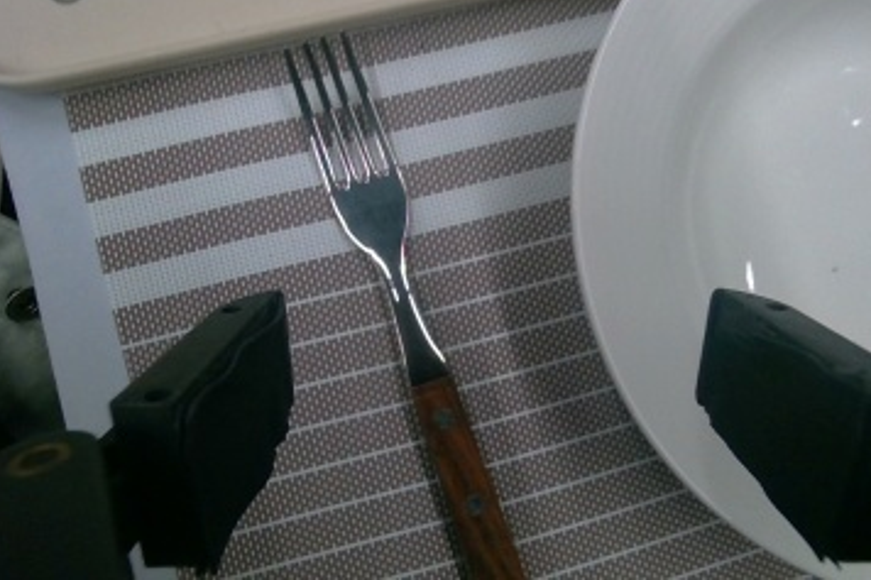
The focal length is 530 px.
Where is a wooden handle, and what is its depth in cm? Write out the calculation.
Position in the image: (490, 556)
Opposite edges: (444, 489), (488, 474)
Size in the image = sqrt((488 - 444)^2 + (489 - 474)^2) = 46 px
Real size ≈ 1.4 cm
Depth = focal length * real size / size in the image = 530 * 1.4 / 46 = 16.1 cm
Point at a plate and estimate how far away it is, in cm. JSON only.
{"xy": [771, 157], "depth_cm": 16.9}
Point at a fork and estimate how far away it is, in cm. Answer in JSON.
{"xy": [351, 148], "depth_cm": 16.7}
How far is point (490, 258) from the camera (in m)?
0.170
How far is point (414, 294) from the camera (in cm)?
16.7
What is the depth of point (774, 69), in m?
0.166
